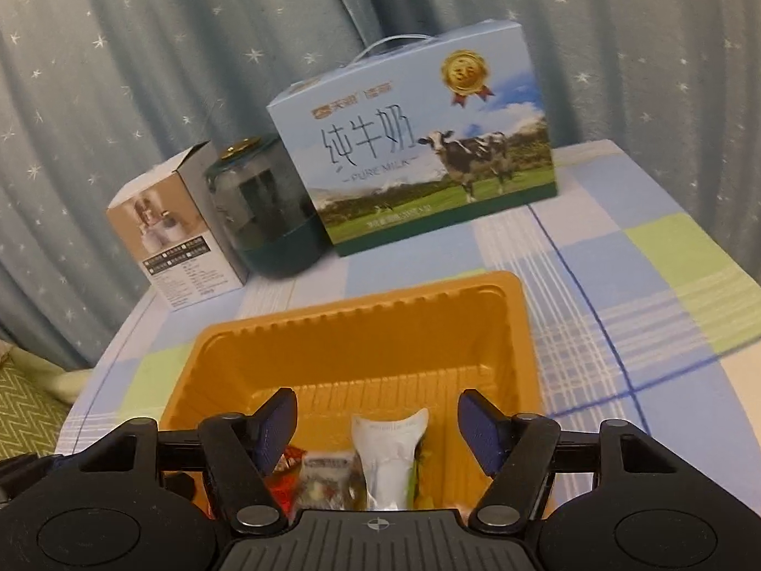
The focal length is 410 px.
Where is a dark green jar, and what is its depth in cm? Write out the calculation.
Position in the image: (273, 225)
Opposite edges: (225, 228), (305, 189)
Apparent span = √((305 − 225)² + (228 − 189)²) = 89 px
Real span ≈ 10.4 cm
Distance = focal length × real span / apparent span = 410 × 10.4 / 89 = 47.9 cm
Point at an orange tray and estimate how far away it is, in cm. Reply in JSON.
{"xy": [383, 356], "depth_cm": 31.3}
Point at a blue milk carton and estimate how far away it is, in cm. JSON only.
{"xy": [426, 135], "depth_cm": 40.1}
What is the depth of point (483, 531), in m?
0.054
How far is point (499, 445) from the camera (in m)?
0.094
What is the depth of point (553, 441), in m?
0.080
